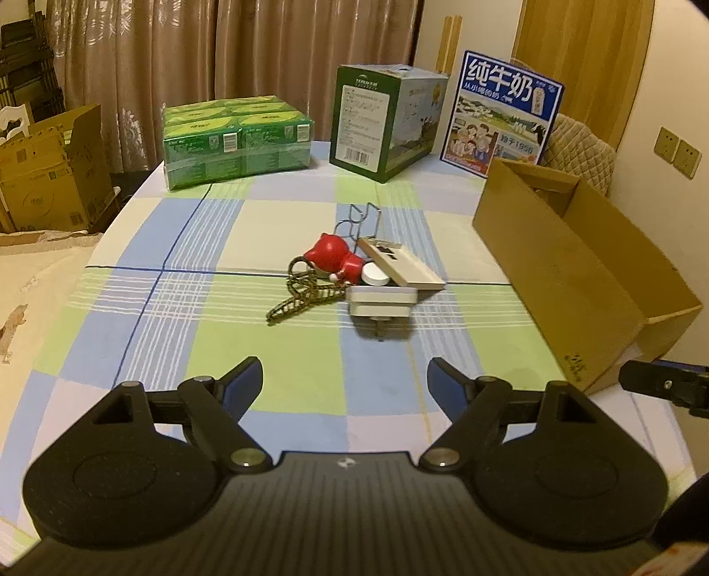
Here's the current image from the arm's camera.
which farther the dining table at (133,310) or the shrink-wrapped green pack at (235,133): The shrink-wrapped green pack
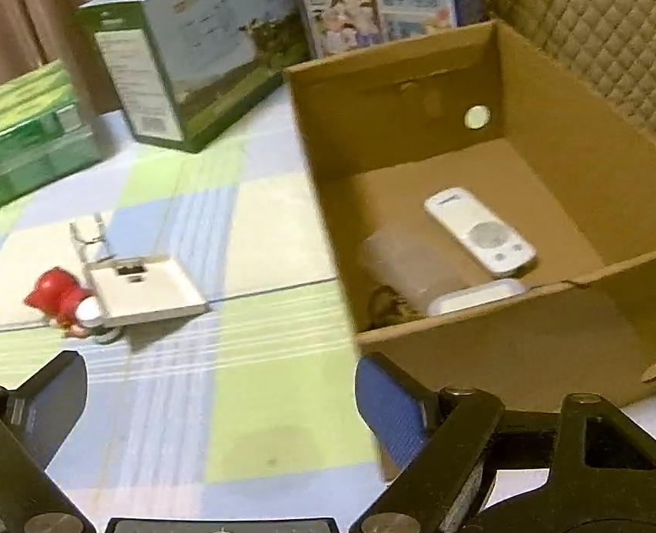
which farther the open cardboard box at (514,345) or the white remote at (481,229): The white remote
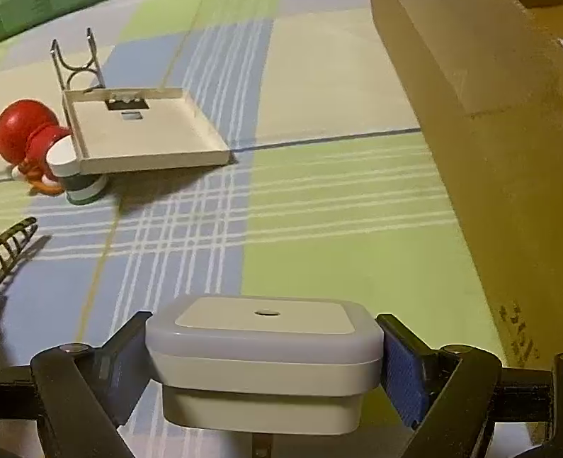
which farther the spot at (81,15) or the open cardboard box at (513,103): The spot at (81,15)
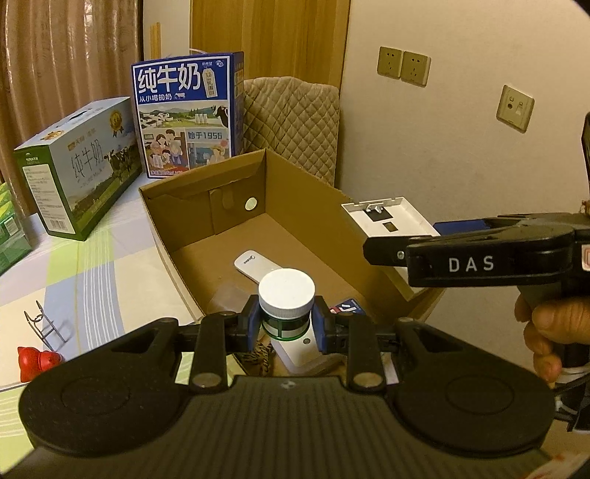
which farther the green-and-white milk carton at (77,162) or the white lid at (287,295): The green-and-white milk carton
